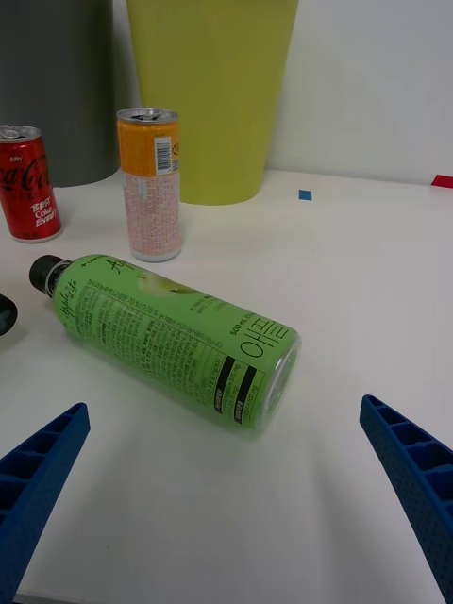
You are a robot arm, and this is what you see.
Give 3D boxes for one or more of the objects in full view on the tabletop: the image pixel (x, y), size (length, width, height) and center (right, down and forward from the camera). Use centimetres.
- green bottle: [237, 362], [20.4, 4.5, 6.4], [-5.9, 2.0, 24.6] cm

